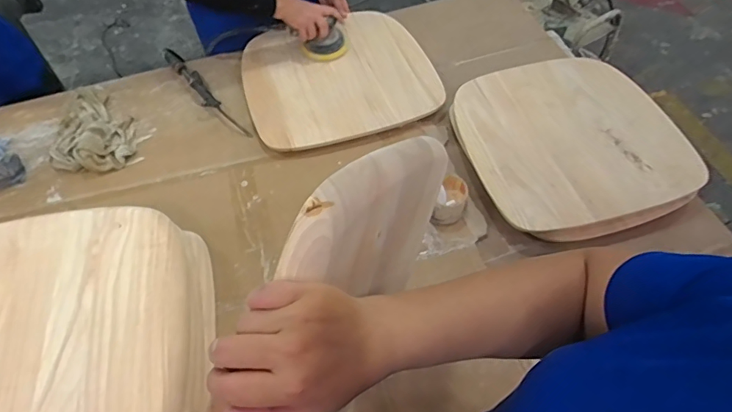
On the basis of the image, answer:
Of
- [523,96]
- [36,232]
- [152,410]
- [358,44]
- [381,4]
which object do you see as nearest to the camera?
[152,410]

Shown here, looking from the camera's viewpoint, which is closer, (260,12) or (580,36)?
(260,12)

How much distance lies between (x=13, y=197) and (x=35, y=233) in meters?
0.255

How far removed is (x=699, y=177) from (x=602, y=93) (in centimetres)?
24.9

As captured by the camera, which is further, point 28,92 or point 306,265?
point 28,92

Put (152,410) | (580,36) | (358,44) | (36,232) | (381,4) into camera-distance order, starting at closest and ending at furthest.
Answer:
(152,410)
(36,232)
(358,44)
(580,36)
(381,4)

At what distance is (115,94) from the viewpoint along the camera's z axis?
1.134 meters

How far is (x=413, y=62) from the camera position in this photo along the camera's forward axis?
1122 mm

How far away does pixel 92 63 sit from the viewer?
244.0 centimetres

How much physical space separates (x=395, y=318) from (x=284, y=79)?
2.855 ft

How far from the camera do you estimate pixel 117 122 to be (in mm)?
1071

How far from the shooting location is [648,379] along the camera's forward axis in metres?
0.269

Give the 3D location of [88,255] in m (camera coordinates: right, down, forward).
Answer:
(-0.444, 0.079, 0.755)

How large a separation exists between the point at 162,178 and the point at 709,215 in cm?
110.0

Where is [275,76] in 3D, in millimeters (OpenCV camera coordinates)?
(-211, -303, 1108)

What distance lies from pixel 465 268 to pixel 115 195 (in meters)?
0.717

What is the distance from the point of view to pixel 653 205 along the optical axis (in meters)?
0.890

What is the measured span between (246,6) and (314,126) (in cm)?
31.7

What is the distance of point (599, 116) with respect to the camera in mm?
982

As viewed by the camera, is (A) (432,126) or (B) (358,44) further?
(B) (358,44)

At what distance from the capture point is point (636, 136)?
3.083 feet

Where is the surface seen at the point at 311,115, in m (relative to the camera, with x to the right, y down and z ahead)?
(-0.120, -0.197, 1.032)

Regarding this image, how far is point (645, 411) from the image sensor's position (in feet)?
0.843
